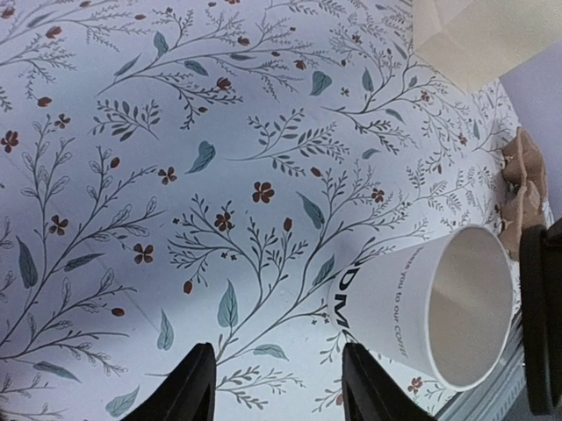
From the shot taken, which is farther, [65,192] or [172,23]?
[172,23]

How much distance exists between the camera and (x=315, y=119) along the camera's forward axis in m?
0.245

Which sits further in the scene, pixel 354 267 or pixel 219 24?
pixel 219 24

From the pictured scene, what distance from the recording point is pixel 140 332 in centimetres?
16.5

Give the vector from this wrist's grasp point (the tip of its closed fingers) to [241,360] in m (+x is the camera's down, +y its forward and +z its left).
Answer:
(0.053, 0.090, 0.025)

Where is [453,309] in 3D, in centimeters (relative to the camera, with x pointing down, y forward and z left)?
(7.0, 17.1, -11.9)

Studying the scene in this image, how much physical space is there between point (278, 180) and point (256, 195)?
0.070 ft

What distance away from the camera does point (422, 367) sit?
0.118m

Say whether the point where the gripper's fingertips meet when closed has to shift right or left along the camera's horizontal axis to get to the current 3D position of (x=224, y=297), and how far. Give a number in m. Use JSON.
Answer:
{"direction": "left", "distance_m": 0.036}

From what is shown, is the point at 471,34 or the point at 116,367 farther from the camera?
the point at 471,34

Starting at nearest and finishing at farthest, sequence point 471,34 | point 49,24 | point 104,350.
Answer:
1. point 104,350
2. point 49,24
3. point 471,34

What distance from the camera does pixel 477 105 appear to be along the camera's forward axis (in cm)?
36.5

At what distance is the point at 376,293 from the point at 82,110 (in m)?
0.230

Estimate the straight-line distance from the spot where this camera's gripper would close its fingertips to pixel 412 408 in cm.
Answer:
5.1

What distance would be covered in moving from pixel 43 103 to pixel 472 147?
46.0 cm

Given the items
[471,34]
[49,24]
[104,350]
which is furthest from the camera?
[471,34]

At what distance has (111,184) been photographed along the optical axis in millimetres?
178

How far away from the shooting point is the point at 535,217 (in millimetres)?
311

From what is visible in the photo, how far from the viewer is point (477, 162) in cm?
32.7

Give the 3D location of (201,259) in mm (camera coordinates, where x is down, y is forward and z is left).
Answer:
(35, 190, 50)

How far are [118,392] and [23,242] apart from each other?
0.384 ft

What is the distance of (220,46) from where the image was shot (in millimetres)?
229

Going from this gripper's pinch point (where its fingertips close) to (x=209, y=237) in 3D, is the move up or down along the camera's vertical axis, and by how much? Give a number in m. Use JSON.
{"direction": "up", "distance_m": 0.031}

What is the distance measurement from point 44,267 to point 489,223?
448mm

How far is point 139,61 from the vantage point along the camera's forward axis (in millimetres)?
200

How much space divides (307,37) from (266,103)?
101 millimetres

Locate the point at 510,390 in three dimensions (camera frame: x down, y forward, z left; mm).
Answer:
(264, 281, -332)
